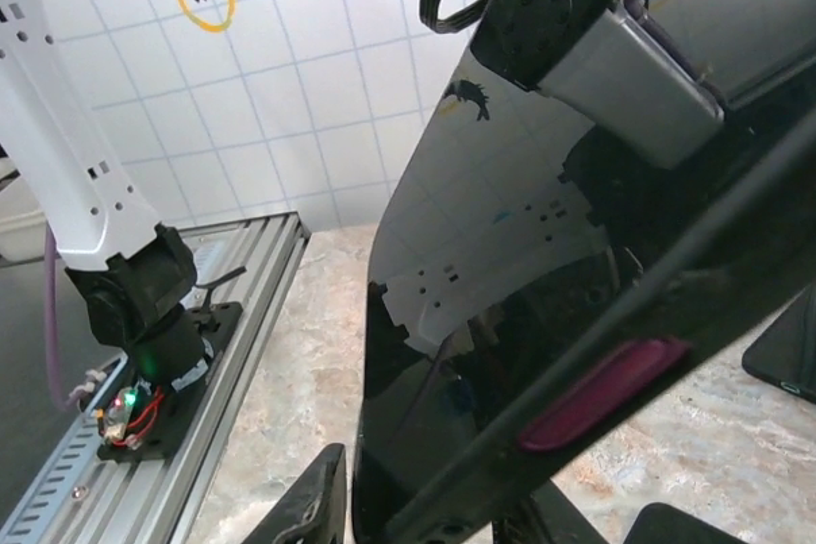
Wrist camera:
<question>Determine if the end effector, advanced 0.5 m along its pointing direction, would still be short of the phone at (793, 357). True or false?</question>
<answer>False.</answer>
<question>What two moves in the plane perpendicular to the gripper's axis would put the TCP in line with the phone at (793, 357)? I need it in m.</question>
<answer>Right by 0.273 m and down by 0.145 m.</answer>
